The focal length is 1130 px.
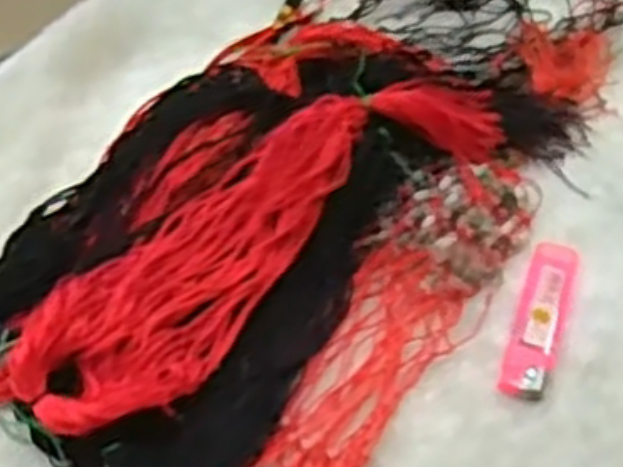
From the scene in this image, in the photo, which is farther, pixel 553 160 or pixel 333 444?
pixel 553 160

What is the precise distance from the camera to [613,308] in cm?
54.1

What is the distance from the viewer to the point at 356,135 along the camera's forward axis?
1.772 ft

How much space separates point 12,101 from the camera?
0.62m

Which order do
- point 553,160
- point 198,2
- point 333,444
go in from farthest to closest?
point 198,2 > point 553,160 > point 333,444

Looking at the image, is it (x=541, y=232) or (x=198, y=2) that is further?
(x=198, y=2)

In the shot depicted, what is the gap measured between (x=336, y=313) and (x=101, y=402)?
0.397 feet

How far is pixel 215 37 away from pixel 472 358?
9.27 inches

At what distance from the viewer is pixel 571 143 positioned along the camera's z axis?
1.928 feet

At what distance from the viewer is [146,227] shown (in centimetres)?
55.2

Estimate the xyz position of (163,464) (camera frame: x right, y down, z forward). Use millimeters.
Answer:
(-66, 103, 510)

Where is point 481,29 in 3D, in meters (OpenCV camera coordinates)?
(0.094, -0.113, 0.623)

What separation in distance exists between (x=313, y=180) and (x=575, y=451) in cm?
17.5

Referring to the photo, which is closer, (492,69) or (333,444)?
(333,444)

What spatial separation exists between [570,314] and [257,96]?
7.28 inches

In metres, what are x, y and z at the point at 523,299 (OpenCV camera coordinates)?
(0.102, 0.032, 0.545)

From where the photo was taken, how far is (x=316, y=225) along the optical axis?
21.35 inches

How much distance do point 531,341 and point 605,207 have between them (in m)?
0.09

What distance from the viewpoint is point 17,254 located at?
548 millimetres

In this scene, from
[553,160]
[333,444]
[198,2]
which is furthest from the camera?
[198,2]

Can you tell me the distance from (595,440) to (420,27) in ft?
0.82

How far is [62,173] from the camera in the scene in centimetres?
60.3

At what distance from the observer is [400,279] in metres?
0.55
